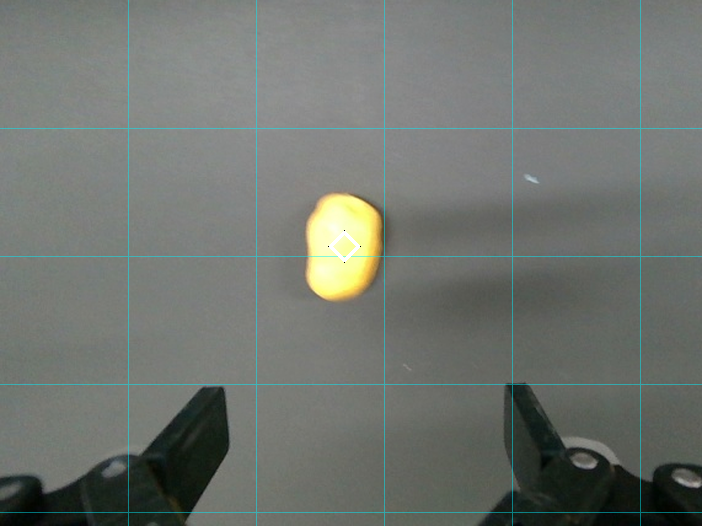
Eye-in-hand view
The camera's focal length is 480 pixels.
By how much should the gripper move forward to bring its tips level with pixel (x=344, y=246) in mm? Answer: 240
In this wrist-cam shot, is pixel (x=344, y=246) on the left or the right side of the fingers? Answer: left
